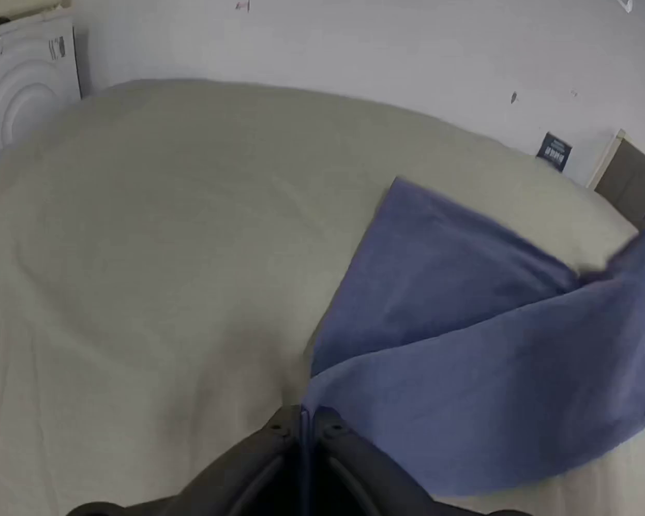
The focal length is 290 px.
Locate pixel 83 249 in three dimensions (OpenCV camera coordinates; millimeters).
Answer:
(-242, -15, 233)

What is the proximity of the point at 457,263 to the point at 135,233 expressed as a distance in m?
0.326

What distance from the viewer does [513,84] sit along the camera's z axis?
81.8 centimetres

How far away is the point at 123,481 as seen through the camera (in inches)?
4.54

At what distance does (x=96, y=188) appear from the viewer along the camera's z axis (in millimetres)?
307

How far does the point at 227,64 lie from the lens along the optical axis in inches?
32.76

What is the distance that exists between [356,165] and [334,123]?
8.44 inches

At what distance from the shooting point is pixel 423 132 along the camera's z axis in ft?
2.289

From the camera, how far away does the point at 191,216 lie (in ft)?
0.946

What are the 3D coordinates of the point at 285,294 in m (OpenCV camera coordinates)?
(-0.030, 0.030, 0.237)

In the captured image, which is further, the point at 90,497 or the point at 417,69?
the point at 417,69

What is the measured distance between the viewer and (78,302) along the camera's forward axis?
193 mm

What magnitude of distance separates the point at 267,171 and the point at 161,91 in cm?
63.7

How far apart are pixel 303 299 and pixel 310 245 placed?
6.6cm

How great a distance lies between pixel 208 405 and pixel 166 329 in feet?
0.226

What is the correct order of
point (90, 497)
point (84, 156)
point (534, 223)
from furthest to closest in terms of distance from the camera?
point (534, 223) > point (84, 156) > point (90, 497)

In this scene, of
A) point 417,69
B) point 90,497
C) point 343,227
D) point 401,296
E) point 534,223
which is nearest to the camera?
point 90,497

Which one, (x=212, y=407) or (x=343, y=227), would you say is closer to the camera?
(x=212, y=407)

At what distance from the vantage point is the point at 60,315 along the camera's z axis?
0.590ft

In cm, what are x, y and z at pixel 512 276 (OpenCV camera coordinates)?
(20.1, 1.5, 26.9)

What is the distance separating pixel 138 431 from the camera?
5.54 inches

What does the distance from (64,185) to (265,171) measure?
0.978 ft

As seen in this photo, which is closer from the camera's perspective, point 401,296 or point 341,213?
point 401,296
